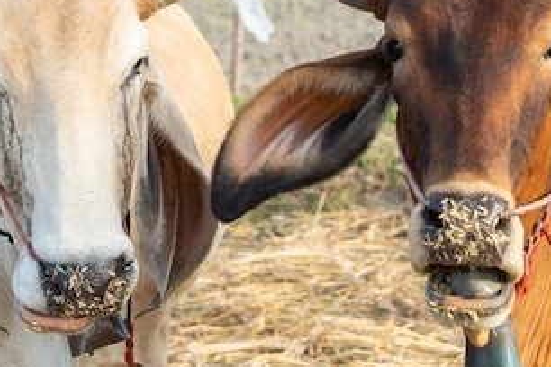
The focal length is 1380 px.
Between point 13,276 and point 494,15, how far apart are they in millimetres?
1144

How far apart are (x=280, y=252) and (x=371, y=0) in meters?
3.17

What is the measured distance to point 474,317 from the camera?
2510 millimetres

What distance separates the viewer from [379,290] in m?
5.54

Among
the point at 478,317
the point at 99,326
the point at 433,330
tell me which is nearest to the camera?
the point at 478,317

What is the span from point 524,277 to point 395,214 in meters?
3.62

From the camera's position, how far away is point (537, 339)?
119 inches

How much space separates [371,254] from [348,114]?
3.11 meters

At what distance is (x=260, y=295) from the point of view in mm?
5543

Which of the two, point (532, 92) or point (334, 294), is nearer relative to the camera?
point (532, 92)

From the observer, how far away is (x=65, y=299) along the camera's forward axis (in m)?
2.69

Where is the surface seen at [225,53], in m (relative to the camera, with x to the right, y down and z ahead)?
(-0.41, -1.08, 11.37)

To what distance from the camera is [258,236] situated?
640cm

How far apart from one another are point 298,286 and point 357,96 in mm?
2870

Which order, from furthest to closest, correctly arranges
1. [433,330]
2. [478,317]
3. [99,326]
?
[433,330], [99,326], [478,317]

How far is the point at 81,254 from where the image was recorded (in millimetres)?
2691

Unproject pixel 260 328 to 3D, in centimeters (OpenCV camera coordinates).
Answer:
(-6, 55, 523)

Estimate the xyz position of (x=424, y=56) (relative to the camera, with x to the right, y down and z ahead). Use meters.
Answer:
(0.28, -0.24, 2.62)

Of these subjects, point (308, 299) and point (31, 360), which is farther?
point (308, 299)

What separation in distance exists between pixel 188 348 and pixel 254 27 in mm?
3363

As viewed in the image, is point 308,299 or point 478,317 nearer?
point 478,317

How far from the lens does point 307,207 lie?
667cm

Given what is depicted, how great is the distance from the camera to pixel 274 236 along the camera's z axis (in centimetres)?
632
